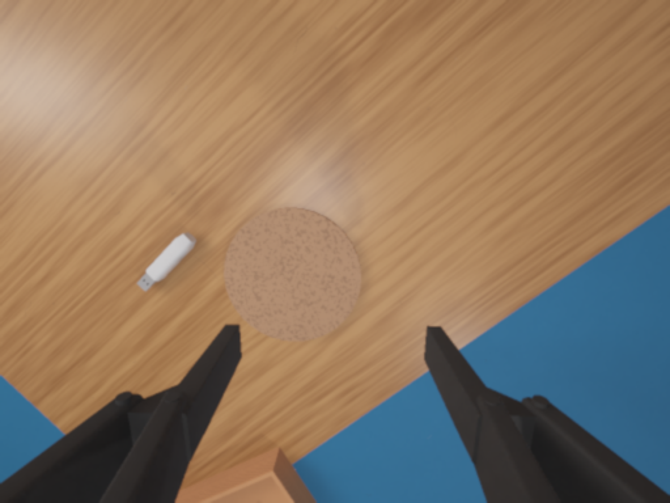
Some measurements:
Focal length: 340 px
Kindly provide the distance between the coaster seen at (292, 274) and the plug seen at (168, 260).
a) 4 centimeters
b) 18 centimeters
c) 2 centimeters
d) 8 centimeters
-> d) 8 centimeters
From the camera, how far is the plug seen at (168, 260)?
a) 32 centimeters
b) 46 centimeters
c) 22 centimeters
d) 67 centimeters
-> c) 22 centimeters
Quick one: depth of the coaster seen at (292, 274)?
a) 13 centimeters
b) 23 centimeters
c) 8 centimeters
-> b) 23 centimeters
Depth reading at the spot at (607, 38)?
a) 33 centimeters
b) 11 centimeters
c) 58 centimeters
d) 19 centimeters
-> d) 19 centimeters
